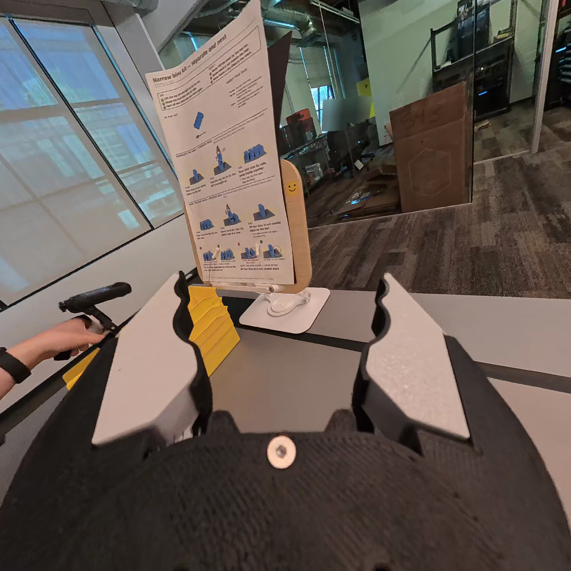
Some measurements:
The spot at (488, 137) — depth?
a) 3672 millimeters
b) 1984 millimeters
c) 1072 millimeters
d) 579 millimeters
a
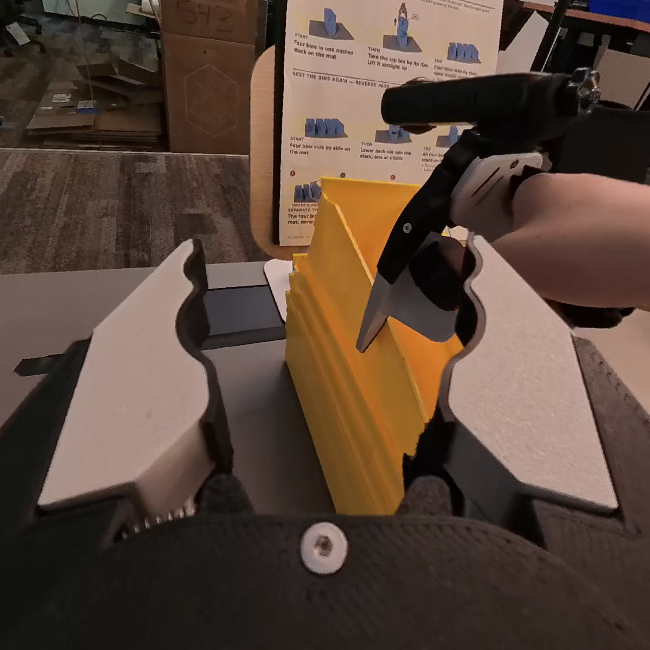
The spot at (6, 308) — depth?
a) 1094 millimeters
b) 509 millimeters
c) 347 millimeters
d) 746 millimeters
b
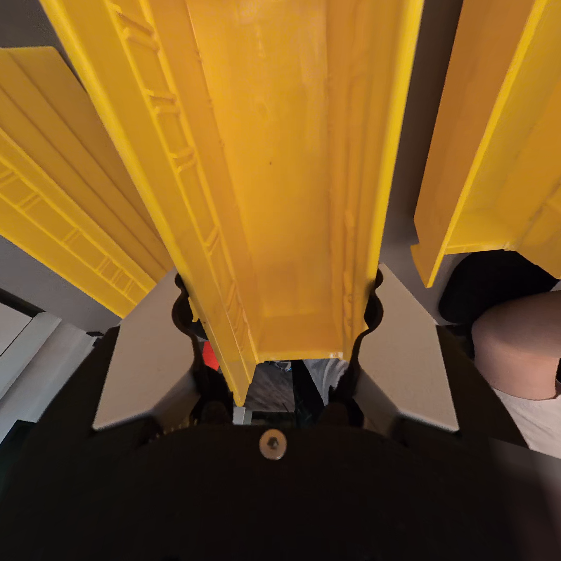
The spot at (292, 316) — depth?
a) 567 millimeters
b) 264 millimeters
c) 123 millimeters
b
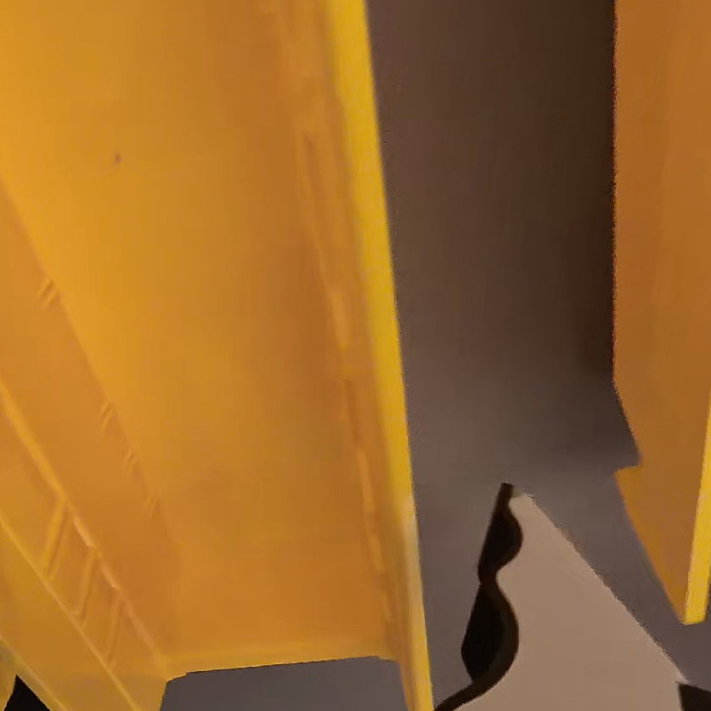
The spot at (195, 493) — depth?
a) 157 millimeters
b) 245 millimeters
b
